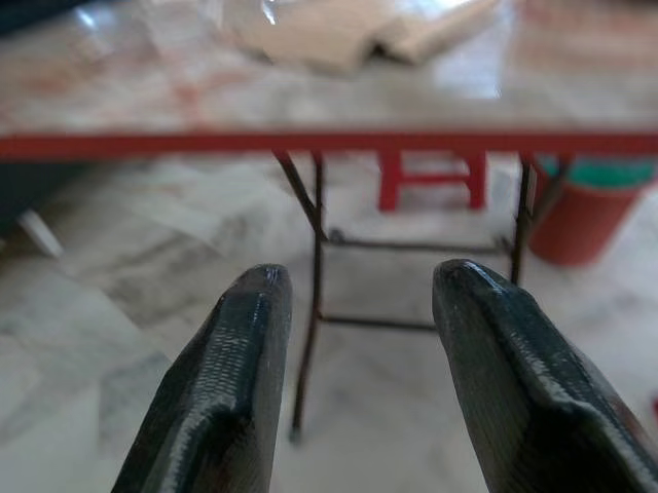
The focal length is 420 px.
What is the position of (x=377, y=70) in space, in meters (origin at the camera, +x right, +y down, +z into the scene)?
(0.031, -0.123, 0.294)

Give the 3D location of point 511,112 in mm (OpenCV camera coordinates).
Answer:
(100, -74, 234)

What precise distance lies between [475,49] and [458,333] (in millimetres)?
263

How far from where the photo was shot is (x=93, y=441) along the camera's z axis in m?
0.876

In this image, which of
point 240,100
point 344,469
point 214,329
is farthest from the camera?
point 344,469

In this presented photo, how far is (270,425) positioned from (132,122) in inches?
11.27

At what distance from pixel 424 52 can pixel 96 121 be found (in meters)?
0.240

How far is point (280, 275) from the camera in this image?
0.090 metres

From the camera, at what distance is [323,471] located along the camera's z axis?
811mm

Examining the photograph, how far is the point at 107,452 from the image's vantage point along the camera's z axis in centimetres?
85.9

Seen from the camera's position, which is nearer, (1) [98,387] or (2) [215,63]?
(2) [215,63]

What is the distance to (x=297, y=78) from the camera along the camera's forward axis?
0.311 m

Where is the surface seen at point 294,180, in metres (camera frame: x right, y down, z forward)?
(-0.070, -0.118, 0.763)

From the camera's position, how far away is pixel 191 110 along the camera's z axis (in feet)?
0.986

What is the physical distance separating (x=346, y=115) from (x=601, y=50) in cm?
17.3

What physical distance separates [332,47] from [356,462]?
2.512ft

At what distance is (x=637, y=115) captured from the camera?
224 mm

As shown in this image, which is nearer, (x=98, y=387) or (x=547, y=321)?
(x=547, y=321)

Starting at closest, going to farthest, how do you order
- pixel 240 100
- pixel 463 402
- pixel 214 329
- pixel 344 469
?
pixel 214 329, pixel 463 402, pixel 240 100, pixel 344 469

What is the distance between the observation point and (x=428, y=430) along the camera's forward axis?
85.2 cm

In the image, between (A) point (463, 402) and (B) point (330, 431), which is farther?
(B) point (330, 431)

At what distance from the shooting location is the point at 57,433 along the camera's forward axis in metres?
0.894

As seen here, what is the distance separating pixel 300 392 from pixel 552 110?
2.484 ft
